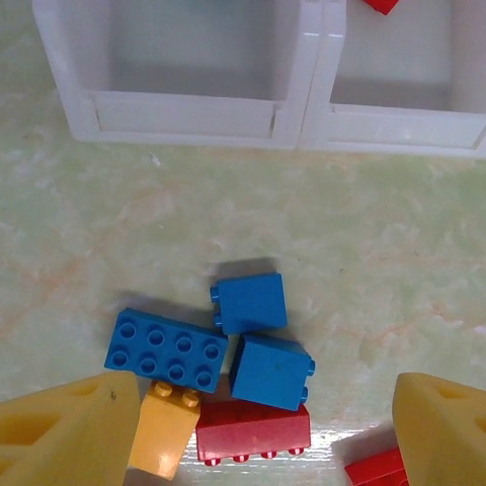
### I'd like to know the width of the blue cube at (251,303). (in centimetres) Format: JSON
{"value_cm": 3.8}

### What would the blue brick at (154,346) measure tip to tip, in centimetres? Format: JSON
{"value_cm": 6.3}

### What gripper opening do I need for the blue brick at (154,346), in centimetres? Format: JSON
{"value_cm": 3.4}

### Report the depth value at the blue cube at (251,303). (in centimetres) Format: JSON
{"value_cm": 23.4}

